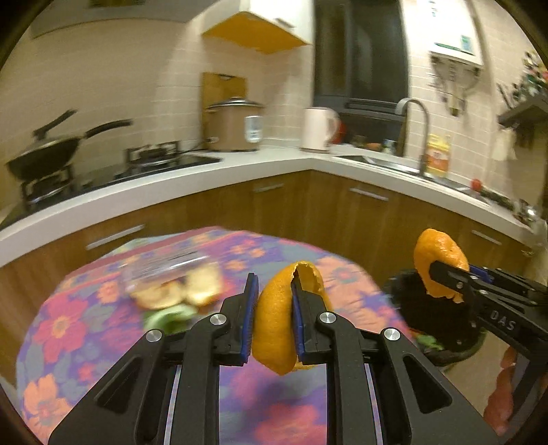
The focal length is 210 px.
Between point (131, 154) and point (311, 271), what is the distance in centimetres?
73.0

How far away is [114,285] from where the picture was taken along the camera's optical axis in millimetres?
258

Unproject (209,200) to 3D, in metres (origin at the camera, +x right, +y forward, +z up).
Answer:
(-0.173, 0.541, 0.070)

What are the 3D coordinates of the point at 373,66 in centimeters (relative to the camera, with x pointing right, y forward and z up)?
(65.2, 96.5, 104.9)

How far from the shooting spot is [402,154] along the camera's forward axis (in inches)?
40.31

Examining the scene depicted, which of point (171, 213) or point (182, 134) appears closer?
point (171, 213)

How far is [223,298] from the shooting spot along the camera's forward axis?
267mm

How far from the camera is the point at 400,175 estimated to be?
2.132ft

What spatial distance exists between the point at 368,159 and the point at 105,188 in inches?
45.23

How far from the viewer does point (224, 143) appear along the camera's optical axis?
84.7 centimetres

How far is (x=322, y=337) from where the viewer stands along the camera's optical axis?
7.0cm

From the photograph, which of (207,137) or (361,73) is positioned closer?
(207,137)

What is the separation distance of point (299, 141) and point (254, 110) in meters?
0.51

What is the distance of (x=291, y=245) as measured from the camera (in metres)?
0.39

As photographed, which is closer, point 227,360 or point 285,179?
point 227,360

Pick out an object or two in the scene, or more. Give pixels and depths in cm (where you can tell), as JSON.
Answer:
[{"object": "rice cooker", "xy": [236, 127], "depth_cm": 81.3}, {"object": "curled orange peel", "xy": [274, 329], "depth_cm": 9.0}, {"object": "white counter", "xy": [281, 161], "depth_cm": 69.4}, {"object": "white kettle", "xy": [319, 128], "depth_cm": 94.0}, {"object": "floral tablecloth", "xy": [86, 318]}, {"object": "sink tap", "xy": [426, 126], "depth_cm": 75.5}]

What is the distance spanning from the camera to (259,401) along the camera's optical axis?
0.477 feet

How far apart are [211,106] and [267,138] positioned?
1.963ft
